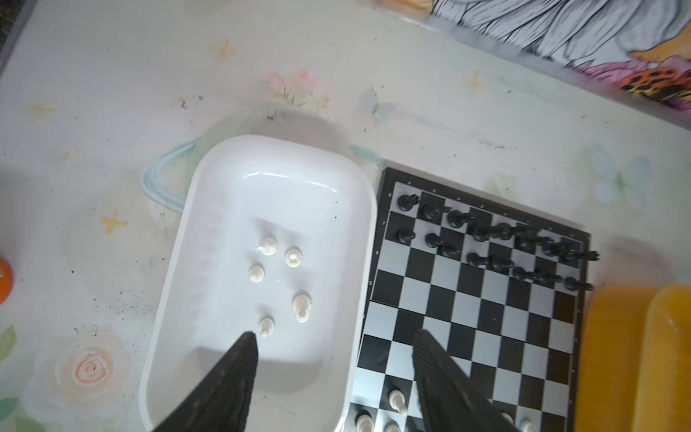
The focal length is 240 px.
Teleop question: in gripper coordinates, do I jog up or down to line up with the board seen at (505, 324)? down
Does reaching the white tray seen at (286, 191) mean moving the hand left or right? left
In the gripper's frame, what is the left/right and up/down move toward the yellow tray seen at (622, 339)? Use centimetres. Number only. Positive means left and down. -31.8, 15.5
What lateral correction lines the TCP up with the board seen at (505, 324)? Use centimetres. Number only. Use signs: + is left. -19.8
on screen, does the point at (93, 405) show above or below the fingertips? below
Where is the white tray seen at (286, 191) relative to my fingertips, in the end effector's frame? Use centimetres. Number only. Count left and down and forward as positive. 5.5, 2.1, 19.6
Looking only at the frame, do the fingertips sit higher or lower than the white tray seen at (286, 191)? lower
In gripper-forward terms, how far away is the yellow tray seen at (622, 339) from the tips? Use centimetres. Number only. 11.5
